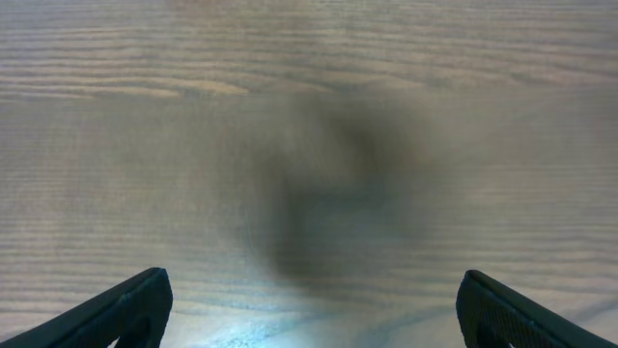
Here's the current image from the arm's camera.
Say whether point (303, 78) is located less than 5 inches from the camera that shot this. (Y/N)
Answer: N
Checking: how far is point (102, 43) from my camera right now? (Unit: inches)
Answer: 11.5 inches or so.
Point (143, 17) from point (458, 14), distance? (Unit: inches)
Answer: Looks like 12.2 inches.
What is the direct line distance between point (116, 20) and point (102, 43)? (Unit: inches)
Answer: Close to 1.1 inches.
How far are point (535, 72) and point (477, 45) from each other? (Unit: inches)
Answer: It comes to 2.2 inches.
